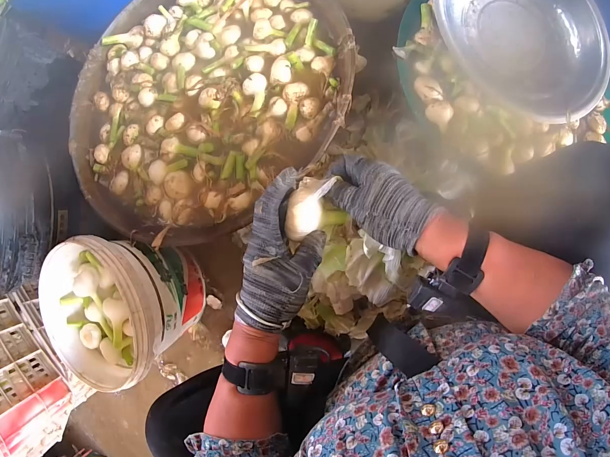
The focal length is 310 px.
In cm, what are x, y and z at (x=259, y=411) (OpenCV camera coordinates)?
(-4.8, 18.7, 27.8)

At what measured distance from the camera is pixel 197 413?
1.092 ft

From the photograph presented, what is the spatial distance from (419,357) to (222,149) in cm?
46.4

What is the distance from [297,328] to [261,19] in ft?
2.108

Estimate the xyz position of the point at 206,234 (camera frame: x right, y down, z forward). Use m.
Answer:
(-0.176, 0.011, 0.539)

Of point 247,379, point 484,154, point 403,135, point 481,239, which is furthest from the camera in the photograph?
point 403,135

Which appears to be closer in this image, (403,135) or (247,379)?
(247,379)

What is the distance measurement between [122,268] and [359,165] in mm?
385

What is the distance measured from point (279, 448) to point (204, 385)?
141 millimetres

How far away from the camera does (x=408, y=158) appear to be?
59.9cm

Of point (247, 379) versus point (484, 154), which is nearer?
point (247, 379)

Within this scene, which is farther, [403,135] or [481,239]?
[403,135]

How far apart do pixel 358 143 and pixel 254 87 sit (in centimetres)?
23.8

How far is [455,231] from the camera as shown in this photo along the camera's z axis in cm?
25.7

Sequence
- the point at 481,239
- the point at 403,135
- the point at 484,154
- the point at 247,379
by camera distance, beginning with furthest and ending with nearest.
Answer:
the point at 403,135, the point at 484,154, the point at 247,379, the point at 481,239

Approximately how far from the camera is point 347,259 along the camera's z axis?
477 millimetres

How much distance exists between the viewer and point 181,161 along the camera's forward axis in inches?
21.26

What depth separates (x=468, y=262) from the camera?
25.2cm

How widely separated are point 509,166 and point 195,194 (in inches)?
22.59

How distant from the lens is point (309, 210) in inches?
12.07

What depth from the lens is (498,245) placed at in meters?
0.243

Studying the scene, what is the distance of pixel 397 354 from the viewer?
0.917ft

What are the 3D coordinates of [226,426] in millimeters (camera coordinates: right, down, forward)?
(-83, 203, 266)
